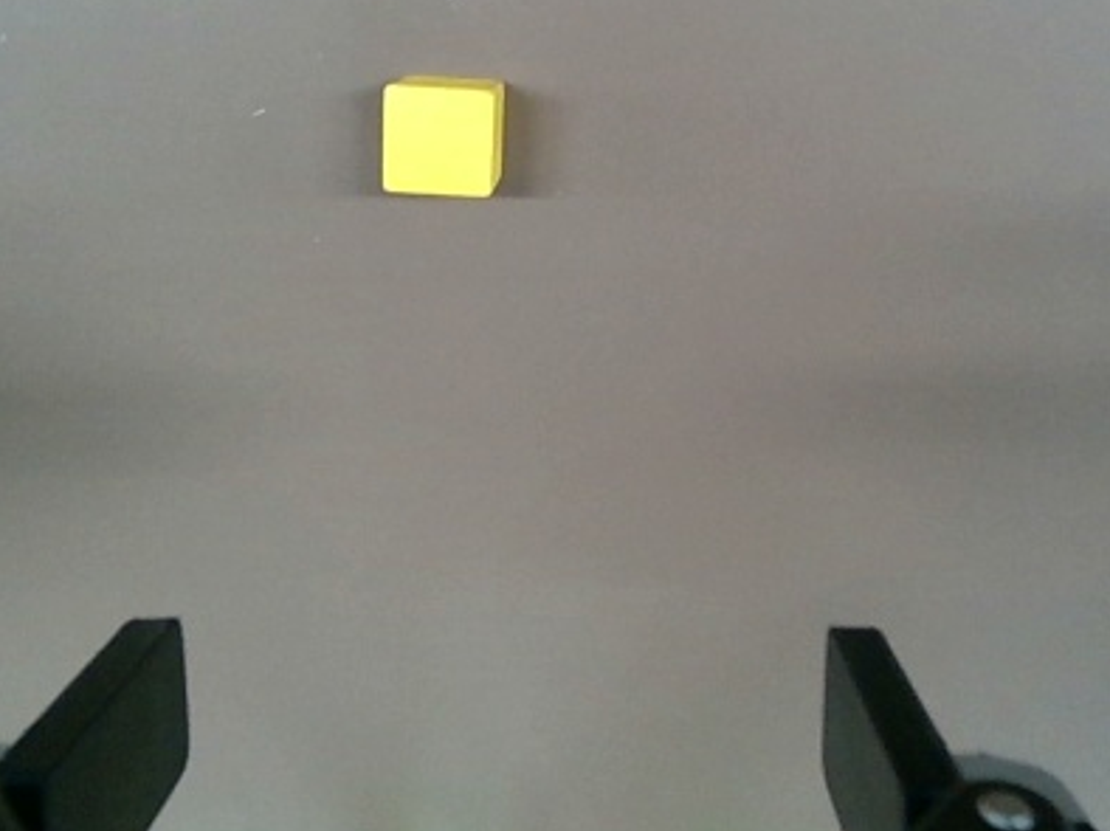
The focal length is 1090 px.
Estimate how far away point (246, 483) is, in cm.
59.5
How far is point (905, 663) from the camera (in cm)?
61.3
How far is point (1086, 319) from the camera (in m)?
0.559
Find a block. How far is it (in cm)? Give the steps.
Position in the image: (446, 136)
Endpoints: (381, 138), (505, 138)
Size in the image = 505 - 381 = 124 px
Physical size ~ 5.6 cm
Distance = focal length * physical size / size in the image = 1090 * 5.6 / 124 = 49.2 cm
